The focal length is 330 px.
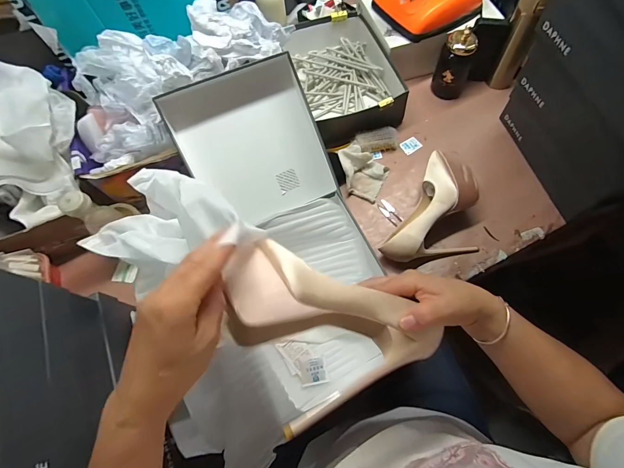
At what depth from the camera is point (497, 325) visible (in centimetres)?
35.4

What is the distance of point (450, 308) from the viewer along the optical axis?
31.5 centimetres

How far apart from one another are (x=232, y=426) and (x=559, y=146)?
728 mm

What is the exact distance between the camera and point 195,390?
19.04 inches

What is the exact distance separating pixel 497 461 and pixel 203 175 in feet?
2.00

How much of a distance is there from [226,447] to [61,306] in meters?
0.29

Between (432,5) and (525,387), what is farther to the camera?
(432,5)

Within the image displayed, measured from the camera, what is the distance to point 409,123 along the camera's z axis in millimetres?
778

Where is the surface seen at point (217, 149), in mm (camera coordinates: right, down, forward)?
(-182, -166, 654)

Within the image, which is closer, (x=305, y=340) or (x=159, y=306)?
(x=159, y=306)

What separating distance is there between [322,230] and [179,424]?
1.240ft

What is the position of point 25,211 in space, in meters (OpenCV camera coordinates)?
(-0.517, -0.043, 0.644)

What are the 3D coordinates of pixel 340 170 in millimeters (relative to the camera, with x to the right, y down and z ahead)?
(63, -138, 706)

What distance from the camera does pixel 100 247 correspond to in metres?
0.46

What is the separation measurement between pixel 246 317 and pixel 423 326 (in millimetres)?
164

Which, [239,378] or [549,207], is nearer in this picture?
[239,378]

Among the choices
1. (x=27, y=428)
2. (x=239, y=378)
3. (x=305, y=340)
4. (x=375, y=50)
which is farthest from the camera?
(x=375, y=50)

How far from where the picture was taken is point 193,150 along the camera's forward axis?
0.64 m

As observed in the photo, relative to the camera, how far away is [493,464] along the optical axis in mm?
272

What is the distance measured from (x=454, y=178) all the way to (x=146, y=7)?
69.0 cm

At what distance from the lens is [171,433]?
21.59 inches

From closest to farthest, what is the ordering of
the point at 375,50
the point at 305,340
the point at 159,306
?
the point at 159,306 < the point at 305,340 < the point at 375,50

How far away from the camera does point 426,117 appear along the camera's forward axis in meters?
0.77
